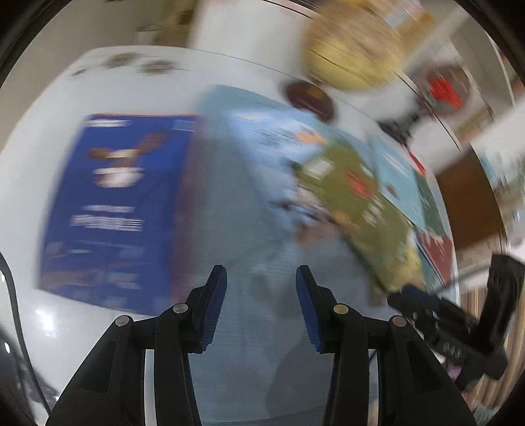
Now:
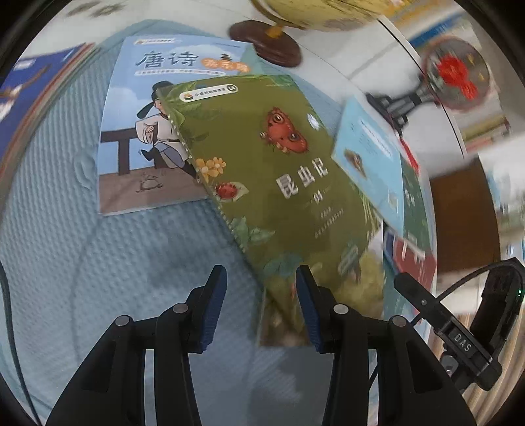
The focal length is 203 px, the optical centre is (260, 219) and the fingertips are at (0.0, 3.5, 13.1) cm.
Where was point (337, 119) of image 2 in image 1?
[371, 160]
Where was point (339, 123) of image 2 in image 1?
[374, 163]
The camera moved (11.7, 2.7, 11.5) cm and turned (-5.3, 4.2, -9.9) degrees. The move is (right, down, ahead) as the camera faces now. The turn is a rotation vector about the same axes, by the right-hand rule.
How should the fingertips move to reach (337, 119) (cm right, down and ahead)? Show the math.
Match in image 1: (371, 160)
Lens distortion: too large to triangulate
Depth by eye ≈ 24.7 cm
Right of the camera ≈ 10.9 cm
Down from the camera ≈ -14.1 cm
From the fingertips = (right, down, depth) - fingertips = (10.9, -14.1, 24.7) - (0.0, 3.5, 13.1) = (10.9, -17.6, 11.6) cm
Between the fingers? no
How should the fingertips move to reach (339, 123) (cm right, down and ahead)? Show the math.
Match in image 1: (374, 163)
Lens distortion: too large to triangulate
Depth by eye ≈ 24.2 cm
Right of the camera ≈ 10.9 cm
Down from the camera ≈ -13.3 cm
From the fingertips = (right, down, depth) - fingertips = (10.9, -13.3, 24.2) - (0.0, 3.5, 13.1) = (10.9, -16.8, 11.1) cm
Between the fingers? no
